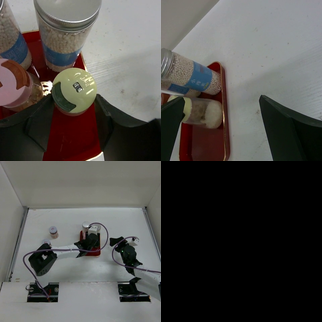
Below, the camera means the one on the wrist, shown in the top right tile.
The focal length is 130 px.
Horizontally, the tray near (205, 144) is offset from the gripper to the left.
The fingertips would draw level with the cream bottle near (202, 112) after a forward move of 4 cm.
With the gripper as reference, the cream bottle near (202, 112) sits to the left.
